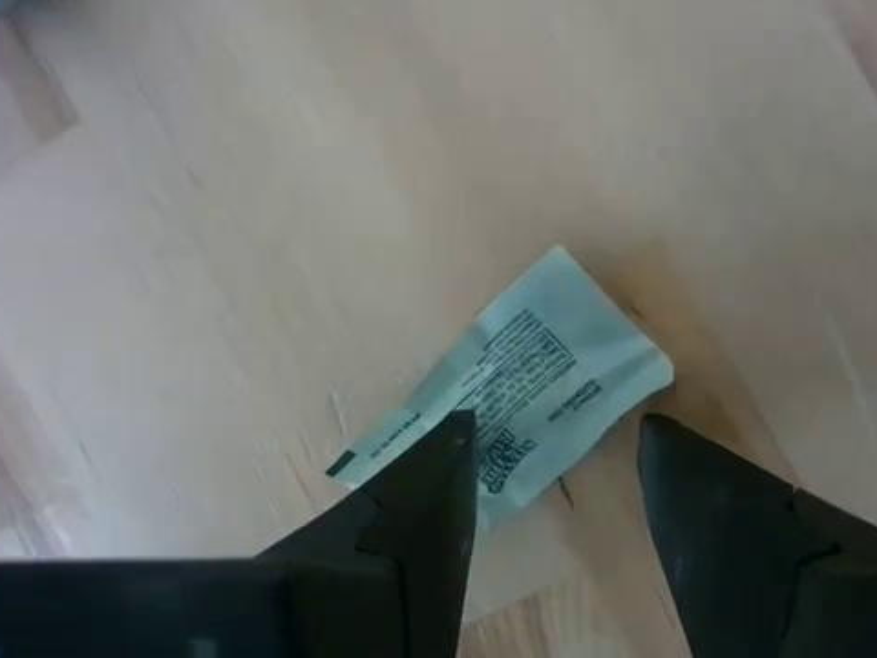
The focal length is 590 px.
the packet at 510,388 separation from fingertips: 13 millimeters
